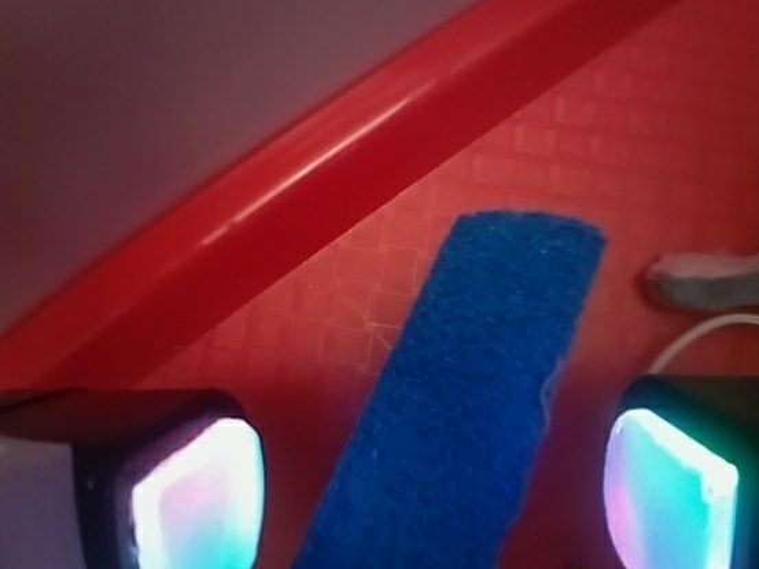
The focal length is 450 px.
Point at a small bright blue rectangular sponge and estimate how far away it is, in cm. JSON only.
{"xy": [426, 494], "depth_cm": 7.2}
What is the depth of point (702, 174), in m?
0.095
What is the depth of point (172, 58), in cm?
10.9
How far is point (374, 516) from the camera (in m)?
0.072
